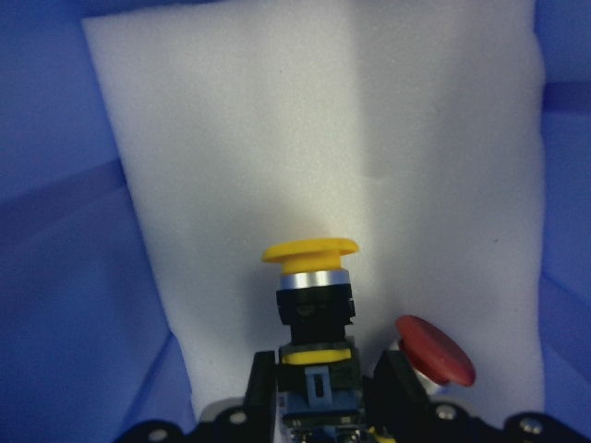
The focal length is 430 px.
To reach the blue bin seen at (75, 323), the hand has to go left.
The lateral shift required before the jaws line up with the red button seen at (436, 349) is 1.8 in right.
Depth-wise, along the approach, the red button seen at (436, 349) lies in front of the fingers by 0.8 in.
